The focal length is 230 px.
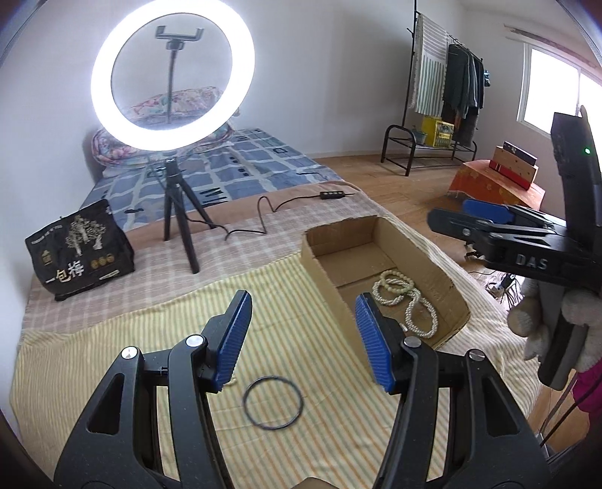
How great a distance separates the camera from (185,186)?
1.237 feet

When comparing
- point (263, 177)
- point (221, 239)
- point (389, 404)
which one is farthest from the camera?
point (263, 177)

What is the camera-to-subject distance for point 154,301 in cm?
31.5

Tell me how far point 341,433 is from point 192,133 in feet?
1.499

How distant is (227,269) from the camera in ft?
1.277

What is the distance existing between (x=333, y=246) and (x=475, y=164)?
1.649m

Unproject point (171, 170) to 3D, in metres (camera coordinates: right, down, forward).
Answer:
(-0.221, -0.114, 0.336)

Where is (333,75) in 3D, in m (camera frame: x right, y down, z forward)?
(0.249, -1.279, 1.498)

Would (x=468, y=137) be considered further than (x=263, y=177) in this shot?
Yes

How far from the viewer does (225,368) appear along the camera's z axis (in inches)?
2.71

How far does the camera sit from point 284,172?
0.784 m

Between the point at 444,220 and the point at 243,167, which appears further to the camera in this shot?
the point at 243,167

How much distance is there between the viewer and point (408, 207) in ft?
4.237

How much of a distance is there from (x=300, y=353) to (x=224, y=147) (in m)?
1.053

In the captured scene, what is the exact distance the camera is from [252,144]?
1119mm

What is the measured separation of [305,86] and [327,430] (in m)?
1.862

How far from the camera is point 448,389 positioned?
0.718 ft

